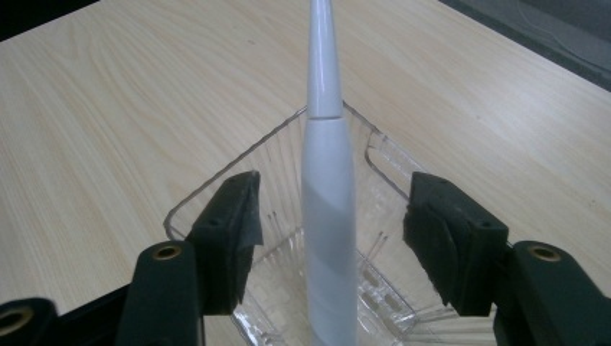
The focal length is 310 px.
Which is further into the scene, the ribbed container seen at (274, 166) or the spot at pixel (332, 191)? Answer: the ribbed container seen at (274, 166)
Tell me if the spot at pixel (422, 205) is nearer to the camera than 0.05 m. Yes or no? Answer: no
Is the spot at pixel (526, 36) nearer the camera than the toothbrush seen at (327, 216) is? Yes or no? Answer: no
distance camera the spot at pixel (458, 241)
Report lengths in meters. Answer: about 0.074 m
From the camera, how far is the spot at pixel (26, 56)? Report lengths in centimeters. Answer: about 33.0 cm
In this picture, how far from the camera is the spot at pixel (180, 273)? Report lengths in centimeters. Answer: about 6.0 cm
